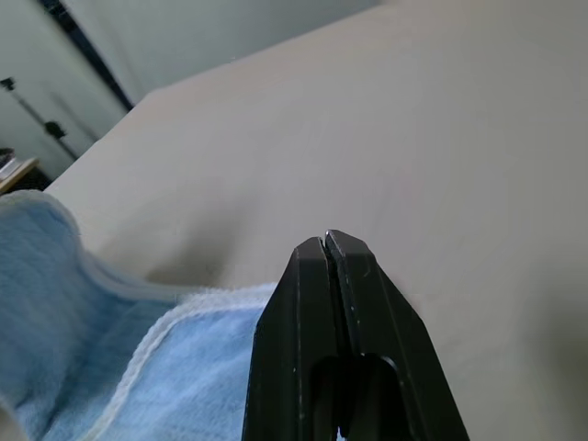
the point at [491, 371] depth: 0.138 metres.
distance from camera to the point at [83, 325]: 0.228 metres.
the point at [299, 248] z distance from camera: 0.083 metres.
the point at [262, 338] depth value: 0.064 metres.
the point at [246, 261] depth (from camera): 0.256 metres.
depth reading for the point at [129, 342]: 0.219 metres.
